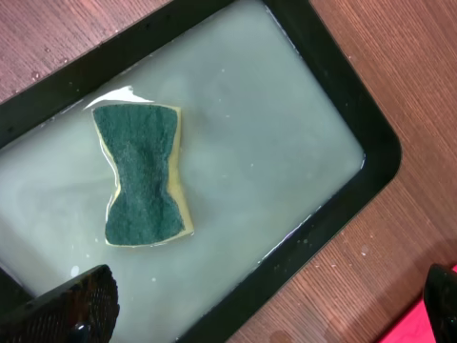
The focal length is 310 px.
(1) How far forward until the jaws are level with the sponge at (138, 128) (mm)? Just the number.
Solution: 111
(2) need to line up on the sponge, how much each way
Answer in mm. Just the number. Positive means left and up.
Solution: 80, 13
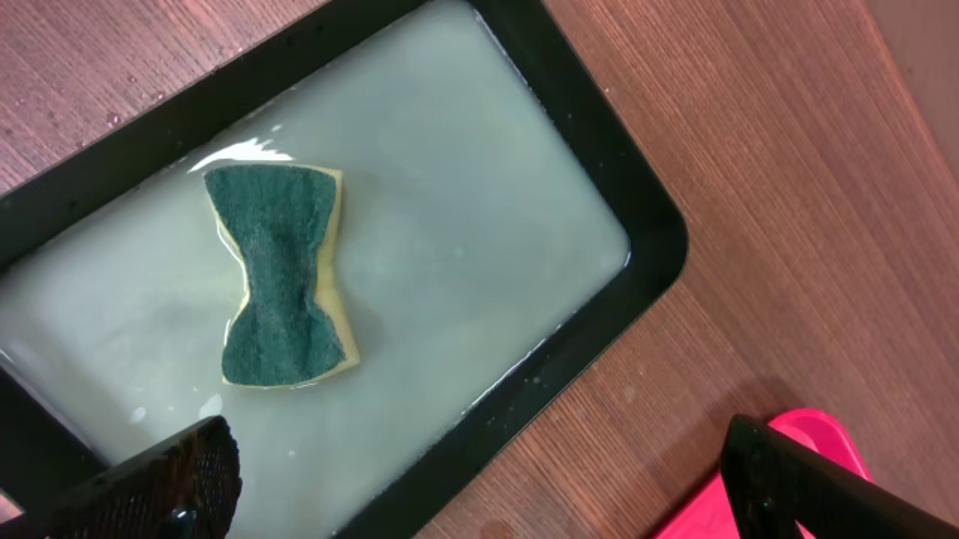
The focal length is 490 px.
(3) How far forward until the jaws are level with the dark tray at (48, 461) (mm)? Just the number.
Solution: 56
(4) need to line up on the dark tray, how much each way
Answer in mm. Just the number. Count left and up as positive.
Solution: 156, -68
